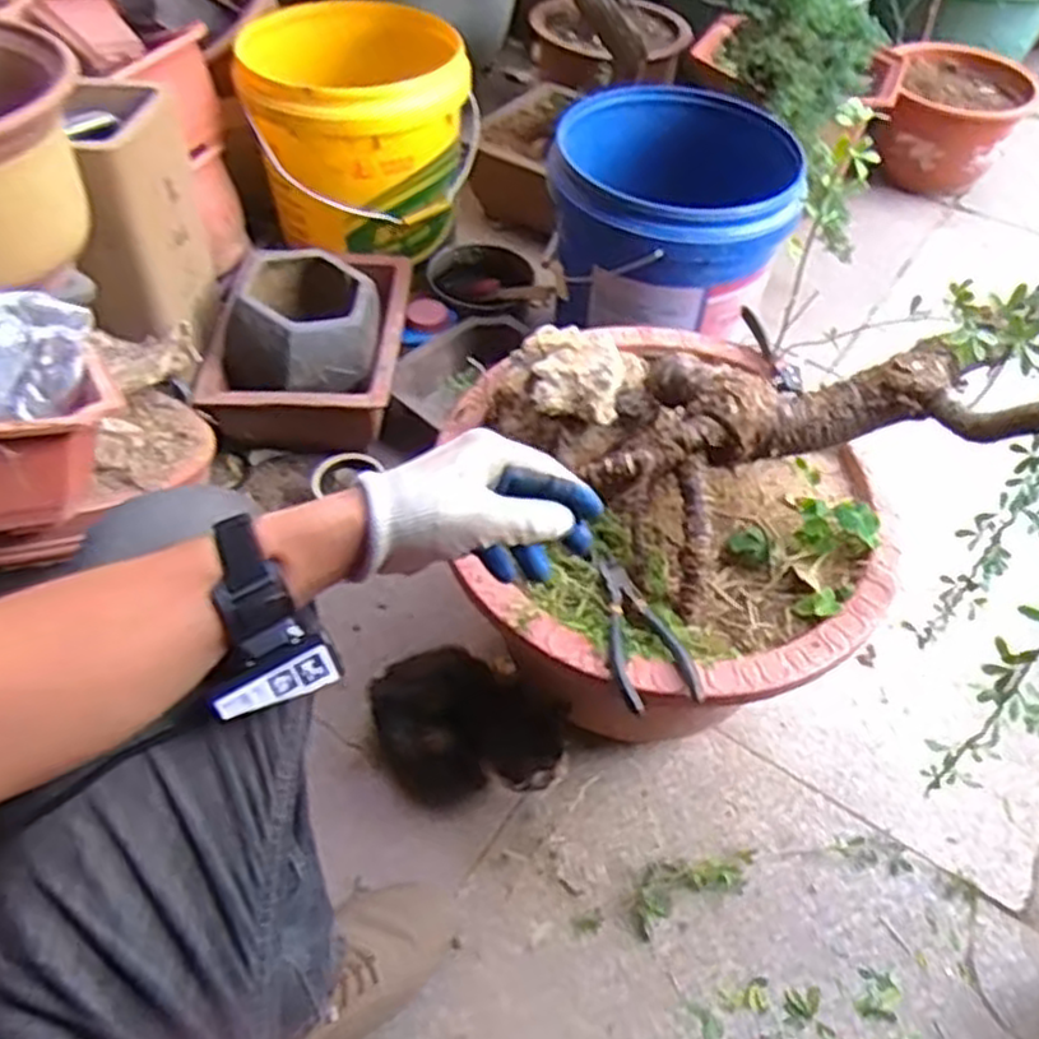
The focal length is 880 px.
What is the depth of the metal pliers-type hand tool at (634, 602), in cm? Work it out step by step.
Edge pixels: (596, 541), (699, 703)
True size across the view ≈ 15.7 cm
Size in pixels = √((699 - 596)² + (703 - 541)²) = 192 px
Distance = focal length × true size / size in pixels = 880 × 15.7 / 192 = 72.0 cm
